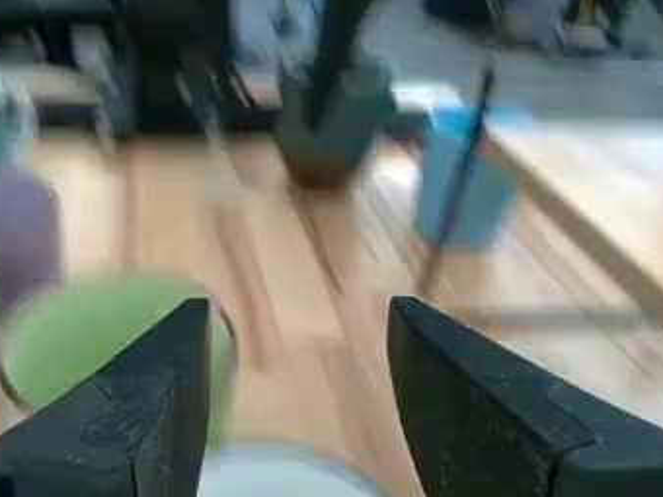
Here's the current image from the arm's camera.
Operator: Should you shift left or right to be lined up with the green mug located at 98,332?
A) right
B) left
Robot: B)
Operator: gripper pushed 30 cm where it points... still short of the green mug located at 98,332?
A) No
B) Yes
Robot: A)
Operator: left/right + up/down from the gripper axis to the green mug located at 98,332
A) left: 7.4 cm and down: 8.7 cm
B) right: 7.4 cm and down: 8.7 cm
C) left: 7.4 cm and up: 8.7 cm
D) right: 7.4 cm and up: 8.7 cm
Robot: A)
